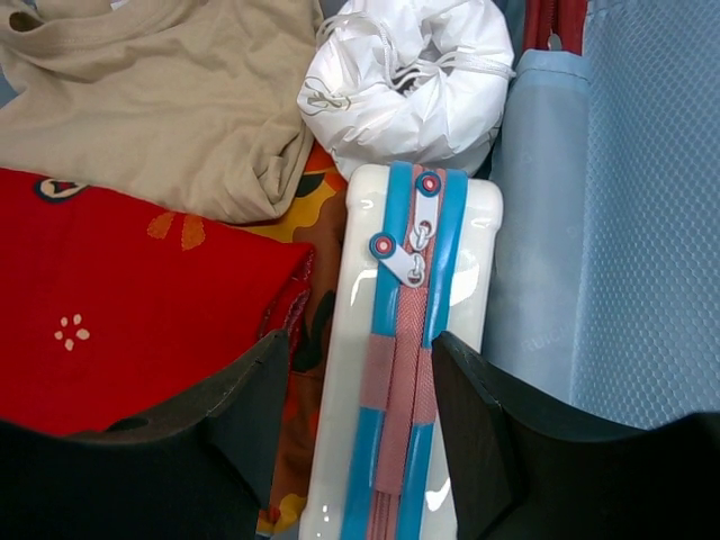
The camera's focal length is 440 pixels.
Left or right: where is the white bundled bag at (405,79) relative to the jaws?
Right, as far as I can tell.

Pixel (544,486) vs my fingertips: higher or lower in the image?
Pixel (544,486) is lower in the image.

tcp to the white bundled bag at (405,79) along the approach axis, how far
19 cm in the pointing direction.

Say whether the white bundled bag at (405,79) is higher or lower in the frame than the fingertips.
In the frame, the white bundled bag at (405,79) appears higher than the fingertips.

